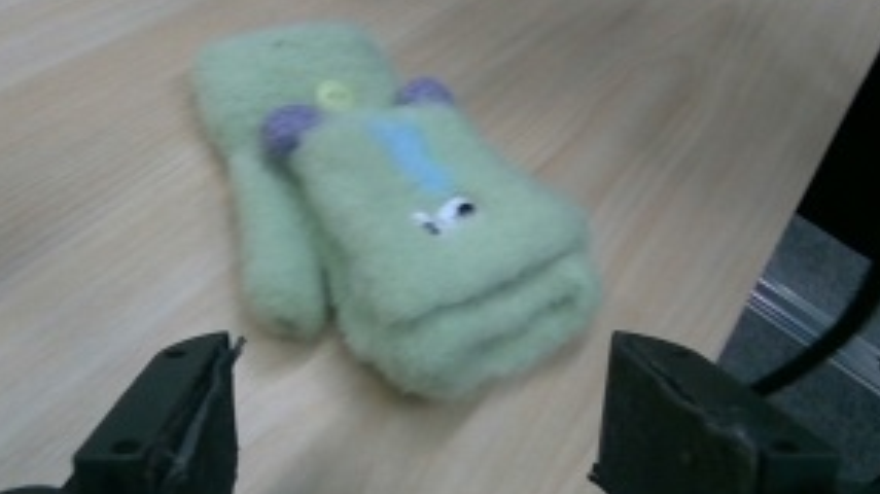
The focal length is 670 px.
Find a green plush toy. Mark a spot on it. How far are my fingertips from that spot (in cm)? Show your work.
Where the fingertips would meet: pixel (424, 375), depth ≈ 11.4 cm
Green plush toy: pixel (436, 245), depth ≈ 14.8 cm
Forward = object depth - fingertip depth = 14.8 - 11.4 = 3.4 cm
Right of the fingertips ≈ 0.6 cm
Down from the fingertips ≈ -2.6 cm
Total distance = √(forward² + right² + down²) = √(3.4² + 0.6² + (-2.6)²) = 4.3 cm
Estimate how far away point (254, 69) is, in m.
0.183
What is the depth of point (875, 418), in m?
0.976
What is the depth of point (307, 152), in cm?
15.8
